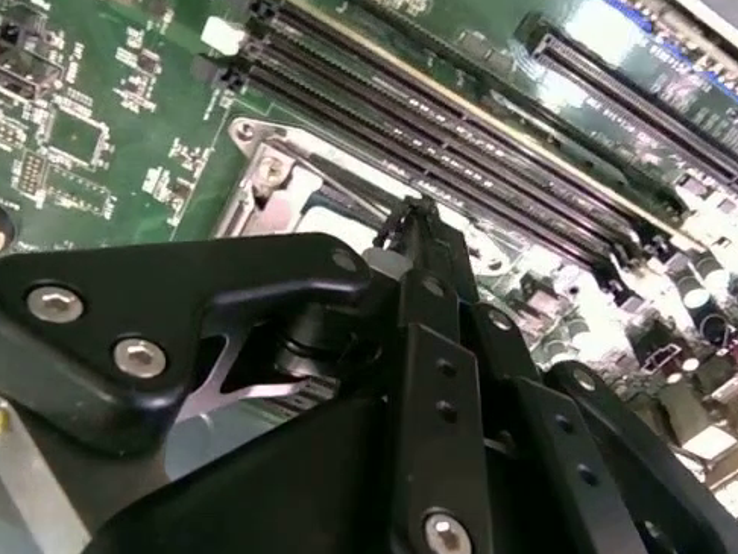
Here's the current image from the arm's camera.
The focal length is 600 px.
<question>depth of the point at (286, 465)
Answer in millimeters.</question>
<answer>74</answer>
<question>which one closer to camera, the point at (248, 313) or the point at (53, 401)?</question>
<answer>point at (53, 401)</answer>
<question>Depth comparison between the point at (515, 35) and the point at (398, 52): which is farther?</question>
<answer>point at (515, 35)</answer>
